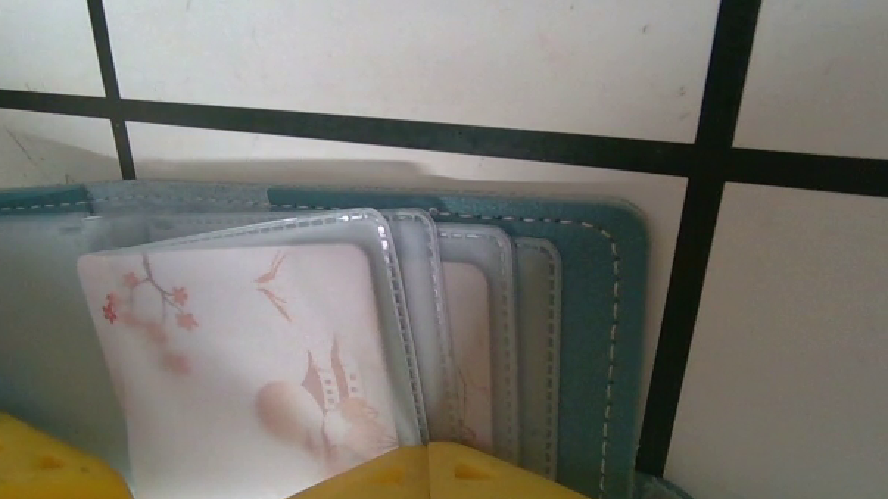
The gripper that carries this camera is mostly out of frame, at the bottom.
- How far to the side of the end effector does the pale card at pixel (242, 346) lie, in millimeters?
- Estimate: 30 mm left.
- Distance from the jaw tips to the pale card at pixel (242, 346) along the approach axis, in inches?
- Around 0.4 in to go.
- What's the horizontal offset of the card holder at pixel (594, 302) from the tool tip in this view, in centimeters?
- It comes to 2.2 cm right.
